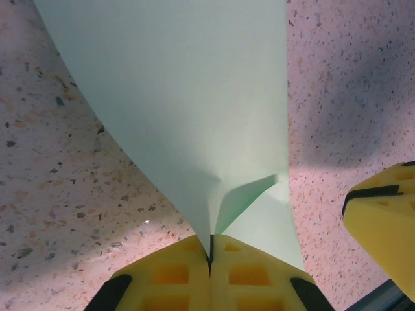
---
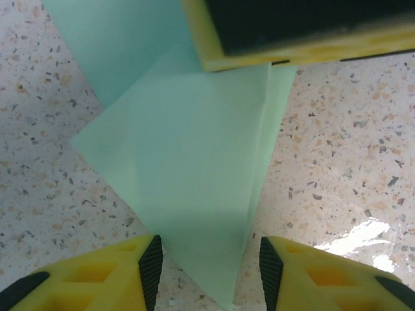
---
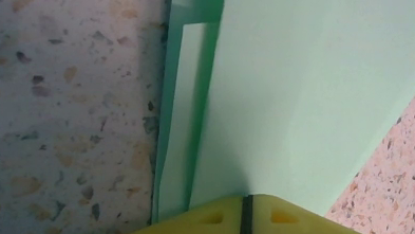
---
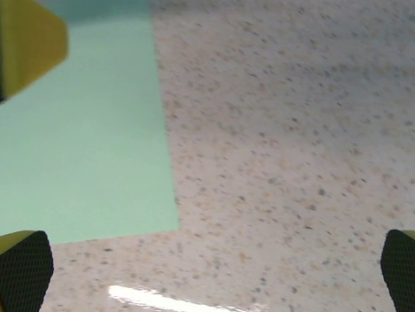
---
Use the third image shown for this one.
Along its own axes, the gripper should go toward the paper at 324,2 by 18 mm to the right and 42 mm up.
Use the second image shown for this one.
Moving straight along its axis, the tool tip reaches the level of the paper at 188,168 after 30 mm.
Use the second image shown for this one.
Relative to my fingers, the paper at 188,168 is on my left.
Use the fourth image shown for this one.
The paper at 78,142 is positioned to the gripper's left.
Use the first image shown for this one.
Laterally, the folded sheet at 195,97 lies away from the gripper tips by 7 mm to the left.
